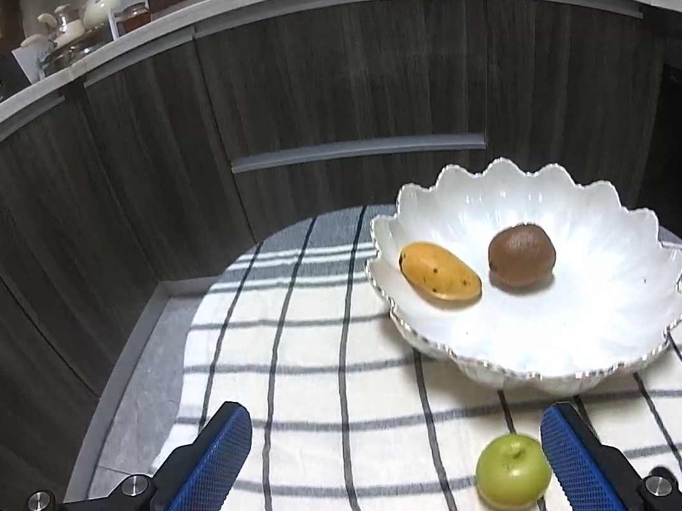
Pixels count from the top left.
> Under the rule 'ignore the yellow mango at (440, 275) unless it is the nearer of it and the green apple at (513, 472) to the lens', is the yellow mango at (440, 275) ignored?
yes
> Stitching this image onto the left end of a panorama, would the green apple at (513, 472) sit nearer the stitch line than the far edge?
yes
